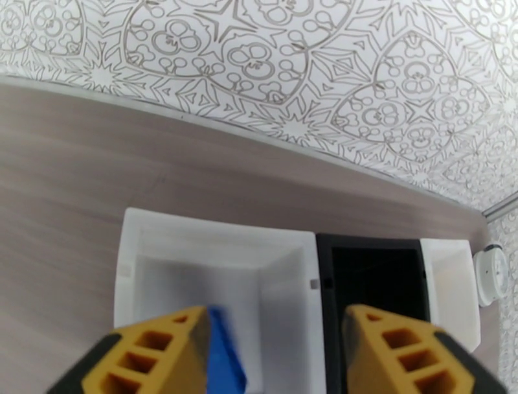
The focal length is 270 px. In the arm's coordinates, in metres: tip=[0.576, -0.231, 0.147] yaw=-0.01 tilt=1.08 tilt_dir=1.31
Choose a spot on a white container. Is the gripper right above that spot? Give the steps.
White container: at (177, 263)
Spot straight below the gripper: (204, 324)
Error right in the picture ≈ -0.027 m
Error up in the picture ≈ 0.047 m
Picture right, in the arm's axes = (cos(yaw), sin(yaw)) = (cos(-0.01), sin(-0.01)) = (1.000, -0.010)
Picture up, in the arm's axes = (-sin(yaw), cos(yaw)) = (0.010, 1.000)
Move = error right * picture right + error up * picture up = -0.027 * (1.000, -0.010) + 0.047 * (0.010, 1.000) = (-0.027, 0.047) m
Target = tip + move = (0.576, -0.231) + (-0.027, 0.047) = (0.549, -0.184) m
Length of the move = sqrt((-0.027)^2 + 0.047^2) = 0.054 m
Lined up (within 0.02 m)? 0.054 >= 0.02, so no
